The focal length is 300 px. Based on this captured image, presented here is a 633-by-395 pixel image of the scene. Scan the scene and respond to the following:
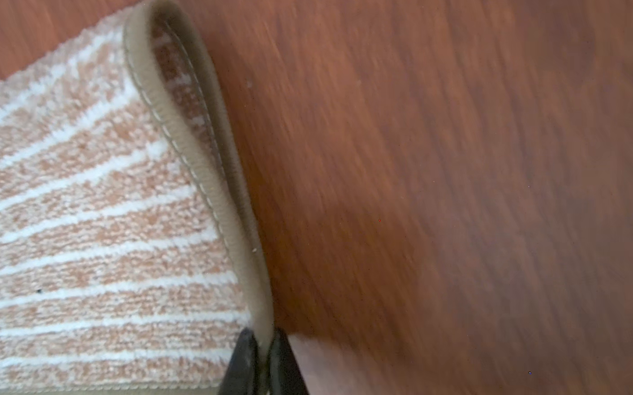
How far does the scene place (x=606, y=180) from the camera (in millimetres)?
85

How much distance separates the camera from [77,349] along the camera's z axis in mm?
113

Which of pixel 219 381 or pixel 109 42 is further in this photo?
pixel 219 381

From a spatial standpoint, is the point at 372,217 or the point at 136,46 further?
the point at 372,217

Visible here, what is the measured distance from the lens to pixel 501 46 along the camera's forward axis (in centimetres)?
8.2

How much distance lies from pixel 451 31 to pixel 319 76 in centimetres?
3.5

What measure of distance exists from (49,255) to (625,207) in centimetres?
17.7

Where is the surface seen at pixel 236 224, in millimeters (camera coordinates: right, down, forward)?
(-25, 8, 89)

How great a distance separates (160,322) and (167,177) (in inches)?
2.06

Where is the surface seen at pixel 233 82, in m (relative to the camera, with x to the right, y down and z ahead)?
(-0.027, -0.035, 0.092)

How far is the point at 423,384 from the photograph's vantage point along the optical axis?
103 mm

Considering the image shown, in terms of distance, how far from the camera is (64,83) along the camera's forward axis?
0.081 m

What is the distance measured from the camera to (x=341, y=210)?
3.77 inches

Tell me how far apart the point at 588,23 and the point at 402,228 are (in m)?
0.062

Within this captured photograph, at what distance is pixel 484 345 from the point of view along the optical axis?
0.321 ft

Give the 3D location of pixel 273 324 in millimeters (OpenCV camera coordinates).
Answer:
(-14, 37, 96)

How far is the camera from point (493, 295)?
0.095 metres

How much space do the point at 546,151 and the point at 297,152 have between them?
64 millimetres

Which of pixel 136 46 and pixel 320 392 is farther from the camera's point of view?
pixel 320 392

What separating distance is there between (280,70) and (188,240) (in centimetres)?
5.8

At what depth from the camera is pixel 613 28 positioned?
79 millimetres
